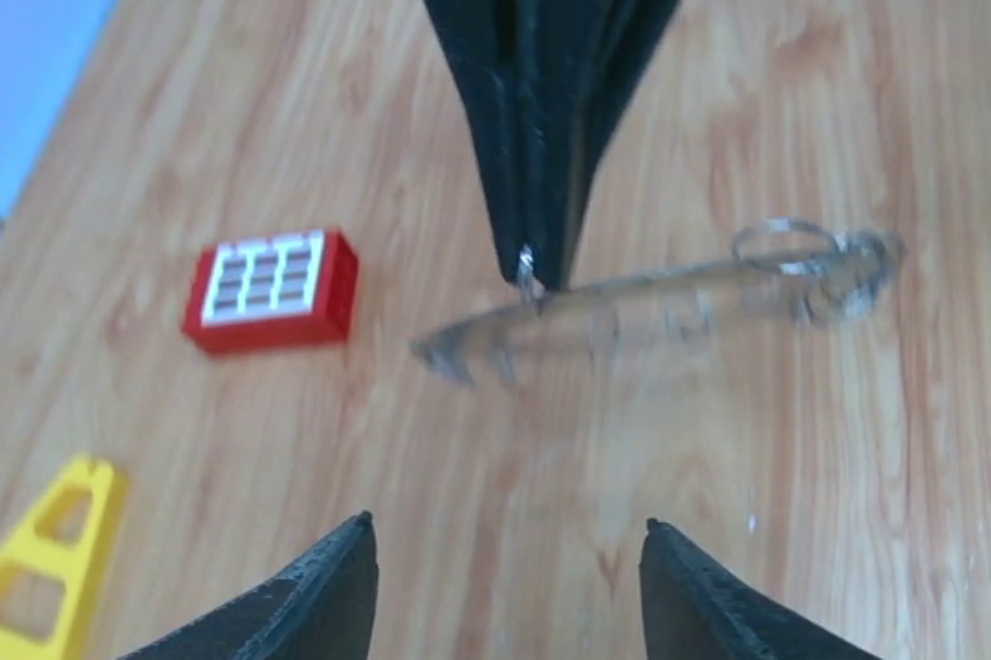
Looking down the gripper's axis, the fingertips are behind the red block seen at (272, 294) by 11 in.
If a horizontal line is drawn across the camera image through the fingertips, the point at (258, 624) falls below it.
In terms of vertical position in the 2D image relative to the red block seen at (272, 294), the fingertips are further down.
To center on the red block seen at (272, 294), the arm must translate left.
